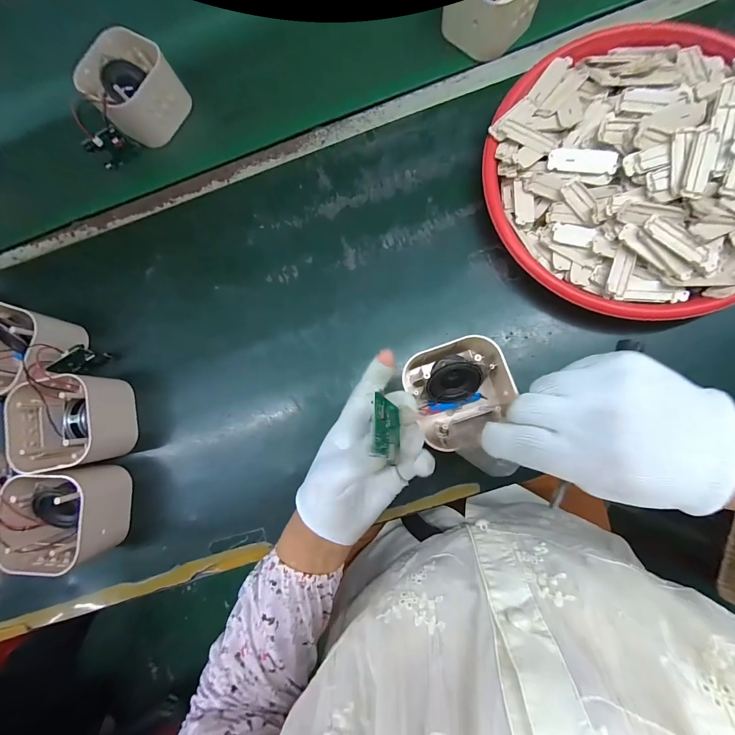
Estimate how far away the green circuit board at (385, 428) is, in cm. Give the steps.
Opposite edges: (383, 393), (380, 457)
Real size ≈ 4.5 cm
Size in the image = sqrt((383 - 380)^2 + (457 - 393)^2) = 64 px
Focal length ≈ 330 px
Depth = focal length * real size / size in the image = 330 * 4.5 / 64 = 23.2 cm
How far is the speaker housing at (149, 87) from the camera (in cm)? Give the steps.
Opposite edges: (91, 43), (179, 127)
Real size ≈ 14.5 cm
Size in the image = sqrt((179 - 91)^2 + (127 - 43)^2) = 122 px
Depth = focal length * real size / size in the image = 330 * 14.5 / 122 = 39.2 cm
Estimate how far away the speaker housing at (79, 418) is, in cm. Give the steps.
Opposite edges: (4, 426), (138, 427)
Real size ≈ 14.1 cm
Size in the image = sqrt((138 - 4)^2 + (427 - 426)^2) = 134 px
Depth = focal length * real size / size in the image = 330 * 14.1 / 134 = 34.7 cm
